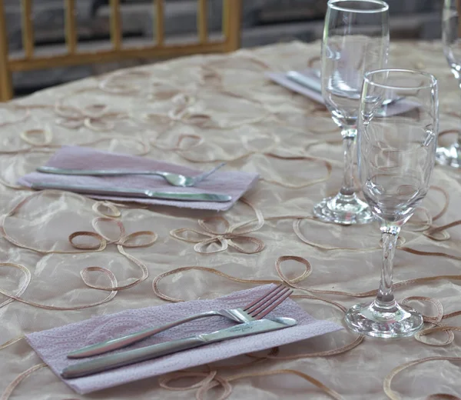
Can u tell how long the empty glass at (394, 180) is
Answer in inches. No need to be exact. 8in
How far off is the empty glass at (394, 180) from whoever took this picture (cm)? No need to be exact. 88cm
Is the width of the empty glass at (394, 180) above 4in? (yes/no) no
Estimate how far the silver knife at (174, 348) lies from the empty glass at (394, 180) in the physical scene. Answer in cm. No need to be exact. 21cm
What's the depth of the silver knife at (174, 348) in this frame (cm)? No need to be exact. 85cm
